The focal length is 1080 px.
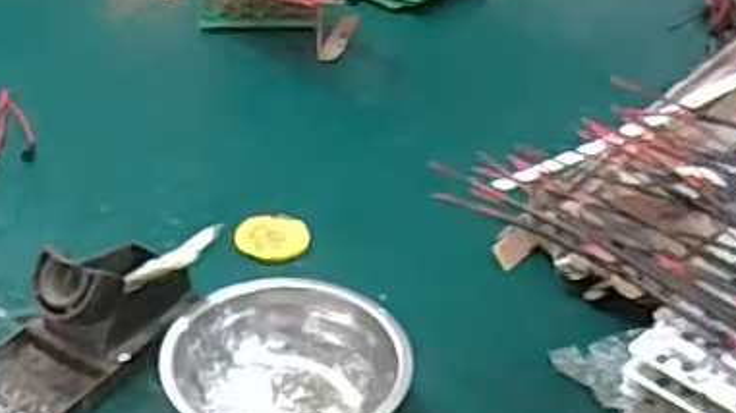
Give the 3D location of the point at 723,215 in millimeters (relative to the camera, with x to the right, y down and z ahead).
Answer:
(164, 3, 524)

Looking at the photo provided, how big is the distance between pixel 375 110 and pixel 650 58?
0.270 metres

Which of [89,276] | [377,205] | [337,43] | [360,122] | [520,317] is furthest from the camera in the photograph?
[337,43]

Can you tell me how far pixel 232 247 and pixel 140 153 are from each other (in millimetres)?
145

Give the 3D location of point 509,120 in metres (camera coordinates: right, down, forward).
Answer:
(0.109, -0.068, 0.854)

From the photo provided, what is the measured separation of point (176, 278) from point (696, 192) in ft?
0.968

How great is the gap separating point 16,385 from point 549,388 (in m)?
0.293

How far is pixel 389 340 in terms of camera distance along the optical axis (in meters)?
0.588

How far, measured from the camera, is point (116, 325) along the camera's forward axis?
1.932 feet

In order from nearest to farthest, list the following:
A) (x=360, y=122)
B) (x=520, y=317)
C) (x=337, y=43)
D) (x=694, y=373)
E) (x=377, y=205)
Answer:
1. (x=694, y=373)
2. (x=520, y=317)
3. (x=377, y=205)
4. (x=360, y=122)
5. (x=337, y=43)

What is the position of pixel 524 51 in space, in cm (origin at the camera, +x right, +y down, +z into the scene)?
(13.8, -13.9, 97.1)

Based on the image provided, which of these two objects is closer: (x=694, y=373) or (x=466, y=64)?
(x=694, y=373)

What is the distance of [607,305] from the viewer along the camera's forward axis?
2.160 ft

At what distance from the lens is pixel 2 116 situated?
81.9 cm

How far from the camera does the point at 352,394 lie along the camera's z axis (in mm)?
597

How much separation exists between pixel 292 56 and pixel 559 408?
43.4 centimetres

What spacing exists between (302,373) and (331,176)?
7.94 inches

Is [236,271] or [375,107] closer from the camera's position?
[236,271]

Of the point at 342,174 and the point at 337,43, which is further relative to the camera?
the point at 337,43

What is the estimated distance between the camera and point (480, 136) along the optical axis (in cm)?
83.5

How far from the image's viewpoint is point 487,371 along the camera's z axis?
0.624 meters

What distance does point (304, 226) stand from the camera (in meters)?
0.716

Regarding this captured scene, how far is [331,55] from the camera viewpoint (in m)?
0.927
